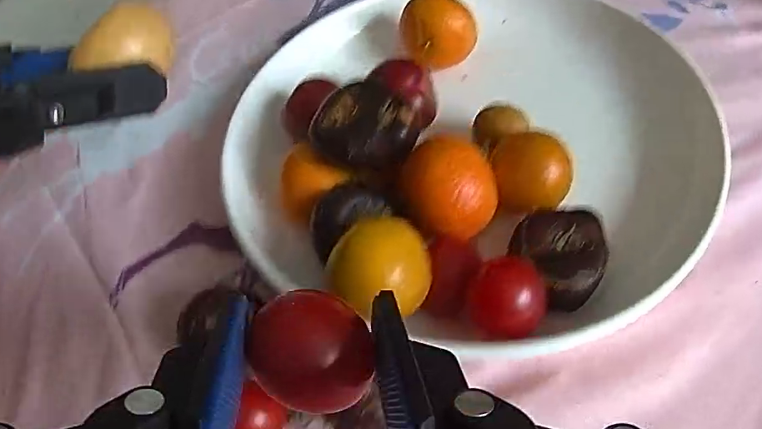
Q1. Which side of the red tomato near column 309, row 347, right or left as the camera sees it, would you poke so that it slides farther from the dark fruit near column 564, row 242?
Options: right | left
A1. right

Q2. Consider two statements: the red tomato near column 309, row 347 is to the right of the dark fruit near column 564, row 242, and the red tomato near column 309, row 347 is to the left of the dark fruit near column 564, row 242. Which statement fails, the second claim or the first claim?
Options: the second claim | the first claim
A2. the first claim

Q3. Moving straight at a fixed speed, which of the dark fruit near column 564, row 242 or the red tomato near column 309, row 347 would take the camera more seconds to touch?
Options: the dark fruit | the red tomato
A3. the dark fruit

